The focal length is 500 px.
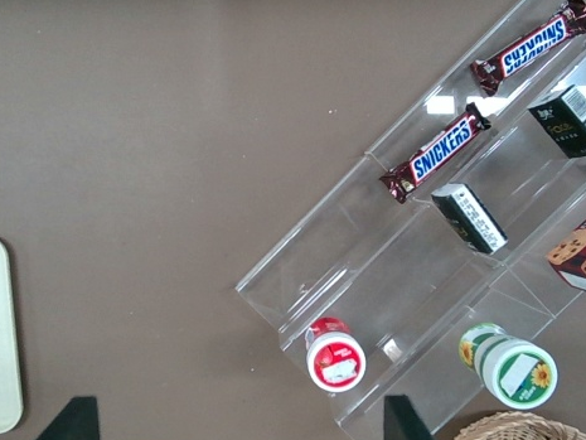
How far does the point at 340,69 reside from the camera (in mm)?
616

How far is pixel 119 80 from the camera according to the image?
1.972 feet

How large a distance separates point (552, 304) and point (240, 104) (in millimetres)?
412

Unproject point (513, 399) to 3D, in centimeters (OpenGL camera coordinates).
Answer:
(16.8, -13.7, -38.7)

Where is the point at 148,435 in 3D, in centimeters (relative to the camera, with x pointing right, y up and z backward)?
(-18.5, -27.5, -62.9)

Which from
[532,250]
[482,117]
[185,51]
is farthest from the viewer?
[185,51]

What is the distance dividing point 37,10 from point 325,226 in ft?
1.409

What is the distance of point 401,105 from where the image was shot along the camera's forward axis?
2.042 feet

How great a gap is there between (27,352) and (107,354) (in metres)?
0.100

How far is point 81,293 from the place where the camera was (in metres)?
0.615

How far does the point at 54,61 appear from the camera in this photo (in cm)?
59.7

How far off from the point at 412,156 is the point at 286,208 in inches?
6.52

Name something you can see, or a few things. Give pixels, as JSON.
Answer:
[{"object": "clear stepped stand", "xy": [470, 245]}]

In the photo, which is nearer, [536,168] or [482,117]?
[482,117]

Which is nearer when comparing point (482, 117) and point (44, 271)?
point (482, 117)

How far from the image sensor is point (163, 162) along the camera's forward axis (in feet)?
1.999

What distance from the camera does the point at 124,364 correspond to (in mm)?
623

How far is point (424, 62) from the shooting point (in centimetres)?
62.1
